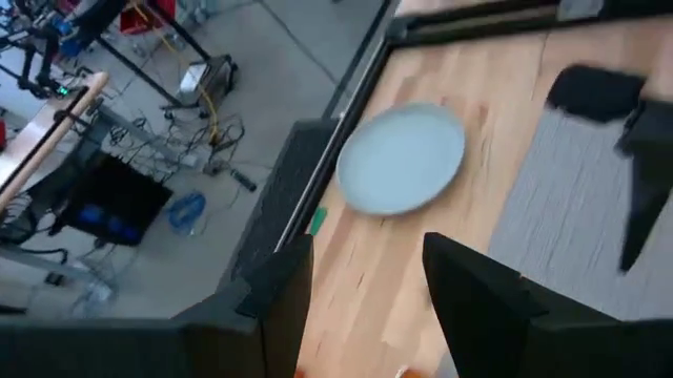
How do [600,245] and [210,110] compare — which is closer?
[600,245]

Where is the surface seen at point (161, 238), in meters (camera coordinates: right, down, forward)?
(-1.157, 0.304, 2.204)

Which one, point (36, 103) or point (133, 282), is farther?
point (36, 103)

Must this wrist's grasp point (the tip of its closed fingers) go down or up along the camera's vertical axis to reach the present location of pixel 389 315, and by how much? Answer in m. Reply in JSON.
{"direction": "down", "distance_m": 0.131}

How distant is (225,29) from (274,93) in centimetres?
174.8

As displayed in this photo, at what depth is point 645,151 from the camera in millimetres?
180

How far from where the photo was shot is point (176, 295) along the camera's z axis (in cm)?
185.1

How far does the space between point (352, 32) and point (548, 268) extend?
7.733ft

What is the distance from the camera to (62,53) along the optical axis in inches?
87.84

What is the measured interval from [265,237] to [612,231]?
0.729m

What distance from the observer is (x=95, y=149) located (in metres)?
2.098

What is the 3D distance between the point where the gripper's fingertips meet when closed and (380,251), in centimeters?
36.1

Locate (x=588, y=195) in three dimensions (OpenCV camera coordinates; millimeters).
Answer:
(274, 4, 371)

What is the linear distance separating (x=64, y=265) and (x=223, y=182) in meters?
1.246

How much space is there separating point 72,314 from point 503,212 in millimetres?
2808

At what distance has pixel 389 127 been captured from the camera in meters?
0.551

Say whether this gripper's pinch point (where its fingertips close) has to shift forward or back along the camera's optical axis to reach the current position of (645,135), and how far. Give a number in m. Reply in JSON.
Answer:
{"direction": "forward", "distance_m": 0.068}

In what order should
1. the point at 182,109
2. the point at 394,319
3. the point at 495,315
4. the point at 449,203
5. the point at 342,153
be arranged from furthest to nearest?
the point at 182,109, the point at 342,153, the point at 449,203, the point at 394,319, the point at 495,315

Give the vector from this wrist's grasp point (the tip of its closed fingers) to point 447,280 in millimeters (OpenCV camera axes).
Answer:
(18, 4, -21)

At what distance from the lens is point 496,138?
1.520ft

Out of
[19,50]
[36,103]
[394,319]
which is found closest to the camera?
[394,319]

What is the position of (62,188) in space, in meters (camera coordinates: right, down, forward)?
(-1.650, -0.022, 2.007)

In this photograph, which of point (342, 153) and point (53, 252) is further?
point (53, 252)

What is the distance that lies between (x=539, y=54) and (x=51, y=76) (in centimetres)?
266.2

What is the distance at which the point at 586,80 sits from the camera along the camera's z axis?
185mm

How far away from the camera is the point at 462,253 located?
88 mm

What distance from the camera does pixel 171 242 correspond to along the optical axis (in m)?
2.124
